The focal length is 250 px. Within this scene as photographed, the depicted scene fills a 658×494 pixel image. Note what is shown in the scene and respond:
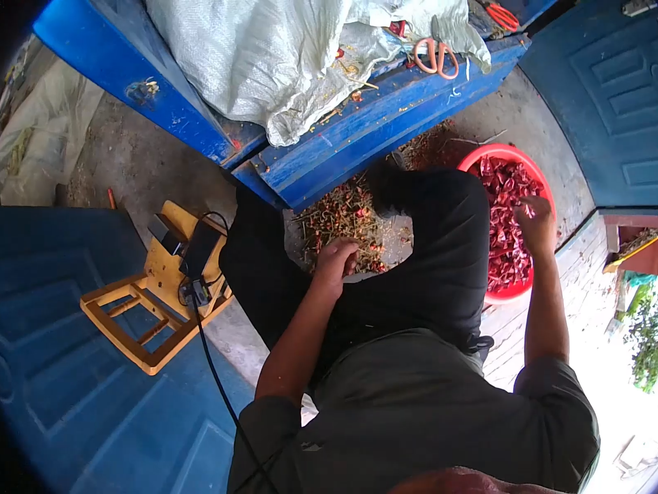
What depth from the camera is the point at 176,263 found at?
0.649 metres

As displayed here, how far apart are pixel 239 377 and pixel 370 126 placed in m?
1.070

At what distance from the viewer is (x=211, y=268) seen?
2.110 ft

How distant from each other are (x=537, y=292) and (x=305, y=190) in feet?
1.737

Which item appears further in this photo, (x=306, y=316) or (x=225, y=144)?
(x=306, y=316)

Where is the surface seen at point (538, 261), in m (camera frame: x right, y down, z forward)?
(0.376, 0.029, 0.340)

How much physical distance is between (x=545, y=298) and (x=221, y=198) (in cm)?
113.5

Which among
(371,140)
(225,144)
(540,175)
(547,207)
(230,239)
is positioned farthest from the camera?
(540,175)

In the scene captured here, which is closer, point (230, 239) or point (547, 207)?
point (547, 207)

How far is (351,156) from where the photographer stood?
549 millimetres

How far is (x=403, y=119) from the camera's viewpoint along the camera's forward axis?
51.9 centimetres

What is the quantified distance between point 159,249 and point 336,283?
558 millimetres

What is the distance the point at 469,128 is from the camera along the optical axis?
3.141ft

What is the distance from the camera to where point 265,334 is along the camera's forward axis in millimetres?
480

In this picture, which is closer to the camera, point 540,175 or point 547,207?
point 547,207

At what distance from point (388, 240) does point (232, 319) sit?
73.1cm

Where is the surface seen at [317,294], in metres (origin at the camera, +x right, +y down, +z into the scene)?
(-0.021, 0.087, 0.453)

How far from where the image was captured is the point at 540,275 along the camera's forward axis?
0.332 metres

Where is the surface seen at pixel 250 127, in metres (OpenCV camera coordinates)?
(-0.132, -0.192, 0.365)

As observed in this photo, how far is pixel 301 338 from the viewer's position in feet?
1.434

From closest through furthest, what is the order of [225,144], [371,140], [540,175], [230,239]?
[225,144] < [371,140] < [230,239] < [540,175]

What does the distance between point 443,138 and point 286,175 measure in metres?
0.834

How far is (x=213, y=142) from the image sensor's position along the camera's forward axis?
11.50 inches
